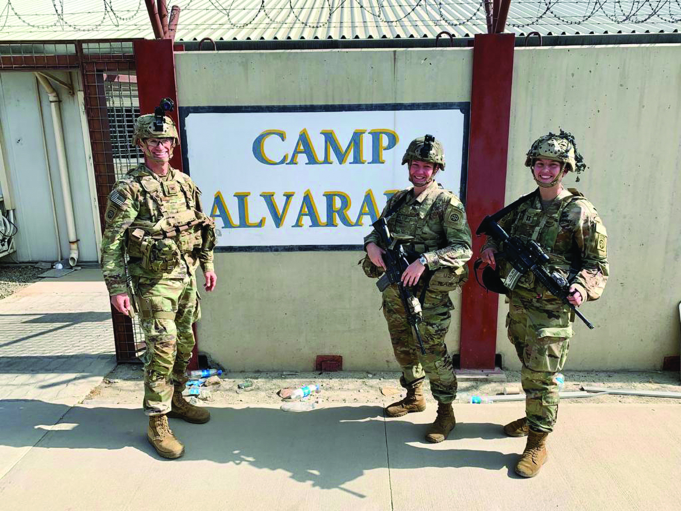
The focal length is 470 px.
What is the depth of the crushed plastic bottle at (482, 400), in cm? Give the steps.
Edge pixels: (469, 400), (493, 400)
Physical size ≈ 17.5 cm
Size in the image = 493 − 469 = 24 px
Depth = focal length × physical size ÷ size in the image = 470 × 17.5 ÷ 24 = 342.7 cm
